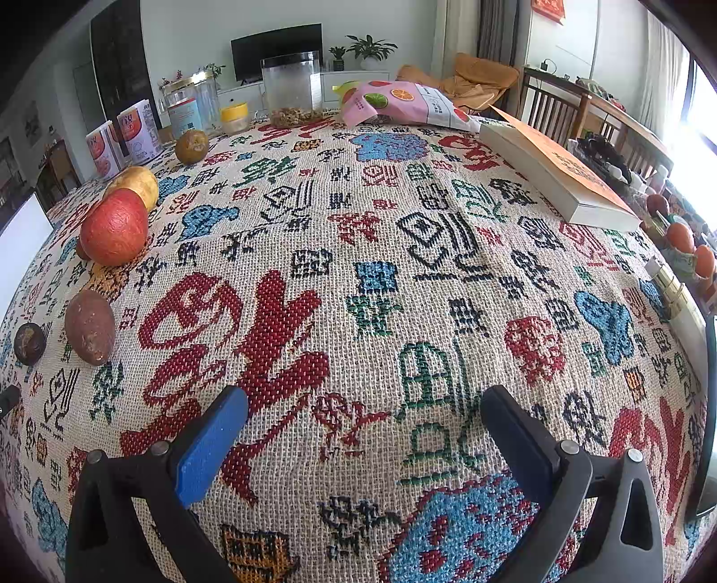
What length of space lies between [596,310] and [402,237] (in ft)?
0.470

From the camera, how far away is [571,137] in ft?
3.582

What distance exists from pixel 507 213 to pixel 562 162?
0.120 m

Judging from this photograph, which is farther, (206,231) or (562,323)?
(206,231)

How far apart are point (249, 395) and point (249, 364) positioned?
16mm

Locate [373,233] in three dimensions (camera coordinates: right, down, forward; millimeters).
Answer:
(6, -46, 166)

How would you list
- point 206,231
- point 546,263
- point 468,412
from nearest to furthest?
1. point 468,412
2. point 546,263
3. point 206,231

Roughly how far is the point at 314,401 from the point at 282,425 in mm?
17

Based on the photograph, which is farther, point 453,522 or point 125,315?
point 125,315

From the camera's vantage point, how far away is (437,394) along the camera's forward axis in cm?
11.2

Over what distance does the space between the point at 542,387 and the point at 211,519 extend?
16.1 cm

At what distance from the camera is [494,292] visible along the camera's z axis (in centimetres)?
14.4

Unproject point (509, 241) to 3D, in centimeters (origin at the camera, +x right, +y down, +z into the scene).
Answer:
(10.3, -4.7, 17.0)

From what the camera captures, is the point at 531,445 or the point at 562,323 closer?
the point at 531,445

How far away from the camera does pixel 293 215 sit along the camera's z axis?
188mm

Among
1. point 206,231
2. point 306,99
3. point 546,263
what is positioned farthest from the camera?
point 306,99

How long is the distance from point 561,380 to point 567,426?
0.024 metres

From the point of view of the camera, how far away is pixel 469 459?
0.309ft

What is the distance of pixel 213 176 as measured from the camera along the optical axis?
24.5 cm

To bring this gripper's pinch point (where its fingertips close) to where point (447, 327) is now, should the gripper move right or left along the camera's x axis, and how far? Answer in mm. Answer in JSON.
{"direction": "right", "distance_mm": 41}

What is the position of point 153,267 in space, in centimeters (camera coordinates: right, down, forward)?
(-15.1, -3.0, 15.7)

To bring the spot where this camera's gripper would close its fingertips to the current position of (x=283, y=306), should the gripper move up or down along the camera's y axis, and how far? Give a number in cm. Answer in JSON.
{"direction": "up", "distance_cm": 3.8}

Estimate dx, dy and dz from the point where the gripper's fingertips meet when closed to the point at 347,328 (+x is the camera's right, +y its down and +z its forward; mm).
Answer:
(-8, -27, 2)

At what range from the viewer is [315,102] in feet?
1.034

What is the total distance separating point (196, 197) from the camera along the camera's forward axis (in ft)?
0.718

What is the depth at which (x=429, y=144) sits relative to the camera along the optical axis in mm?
275

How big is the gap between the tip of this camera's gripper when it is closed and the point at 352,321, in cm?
3.1
